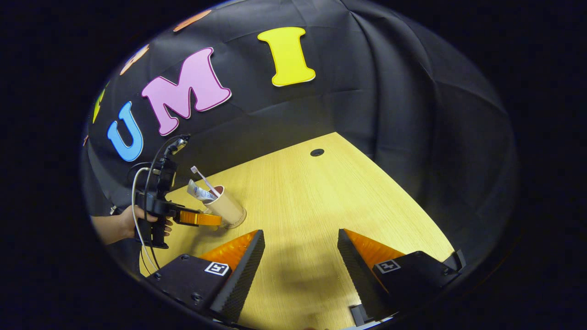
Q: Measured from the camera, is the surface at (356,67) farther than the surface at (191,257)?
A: Yes.
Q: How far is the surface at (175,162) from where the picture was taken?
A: 554 mm.
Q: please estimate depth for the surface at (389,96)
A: 438 mm.
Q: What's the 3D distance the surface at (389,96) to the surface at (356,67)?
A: 198 mm.
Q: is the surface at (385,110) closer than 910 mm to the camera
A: Yes.
